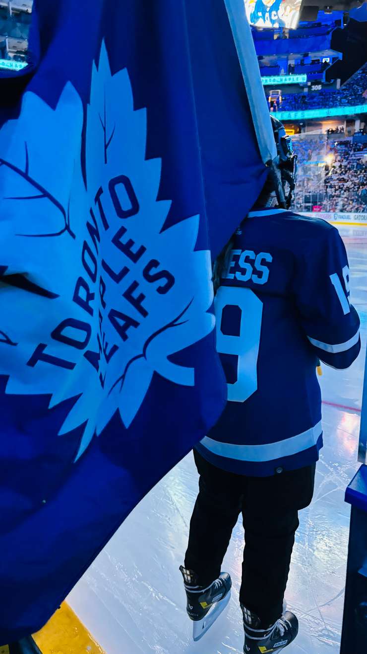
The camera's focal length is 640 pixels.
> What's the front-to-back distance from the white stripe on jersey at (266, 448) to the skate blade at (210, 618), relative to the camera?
The skate blade at (210, 618) sits 0.28 meters further back.
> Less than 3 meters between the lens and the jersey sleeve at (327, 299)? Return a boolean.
True
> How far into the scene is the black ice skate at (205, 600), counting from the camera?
Looks like 2.02 meters.
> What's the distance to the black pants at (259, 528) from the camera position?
Depth: 1.84 meters.
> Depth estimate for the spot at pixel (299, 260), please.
1.62 meters or so.
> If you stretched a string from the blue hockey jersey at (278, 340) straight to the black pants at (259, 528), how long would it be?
Somewhere around 0.55 meters.
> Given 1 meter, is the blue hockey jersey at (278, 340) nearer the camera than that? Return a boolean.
False
